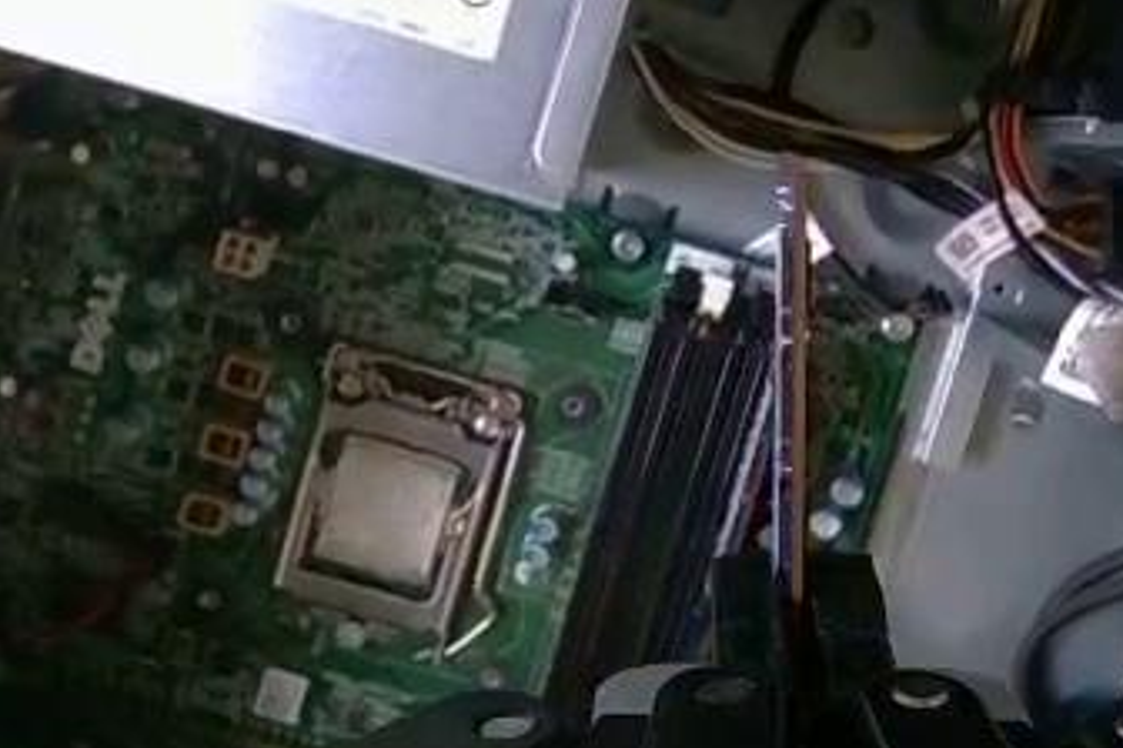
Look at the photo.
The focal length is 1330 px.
required jaw opening for the square processor socket @ column 412, row 452 (millimeters) = 49
camera range to the green motherboard @ column 145, row 602 (millimeters) = 338
range to the square processor socket @ column 412, row 452 (millimeters) = 332
